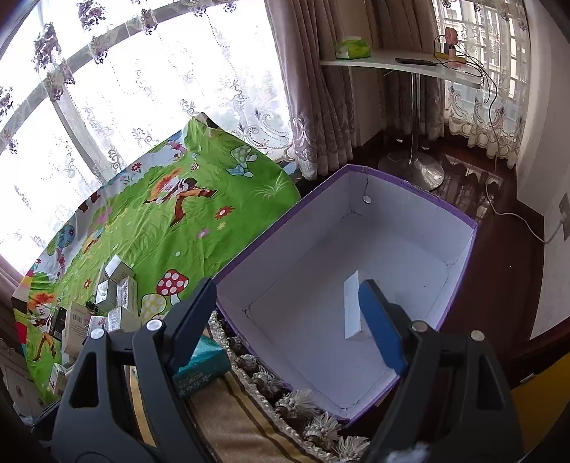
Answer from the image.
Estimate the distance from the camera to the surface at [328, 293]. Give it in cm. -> Approximately 33.4 centimeters
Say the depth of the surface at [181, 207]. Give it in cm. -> Approximately 42.6 centimeters
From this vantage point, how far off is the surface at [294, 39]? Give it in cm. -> Approximately 62.7 centimeters
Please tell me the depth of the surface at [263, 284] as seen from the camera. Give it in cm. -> Approximately 34.9 centimeters
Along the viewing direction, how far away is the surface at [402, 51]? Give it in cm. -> Approximately 79.6 centimeters
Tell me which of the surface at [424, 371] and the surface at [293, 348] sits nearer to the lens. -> The surface at [424, 371]
